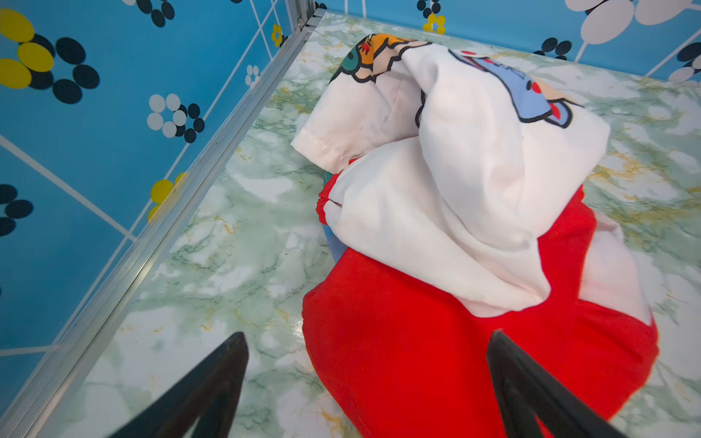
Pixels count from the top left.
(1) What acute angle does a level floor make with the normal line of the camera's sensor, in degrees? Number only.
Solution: 66
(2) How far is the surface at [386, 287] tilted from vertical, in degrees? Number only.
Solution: 82
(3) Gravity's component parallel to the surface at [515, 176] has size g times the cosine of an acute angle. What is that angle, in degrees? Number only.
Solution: 39
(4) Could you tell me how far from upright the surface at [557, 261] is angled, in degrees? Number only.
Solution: 62
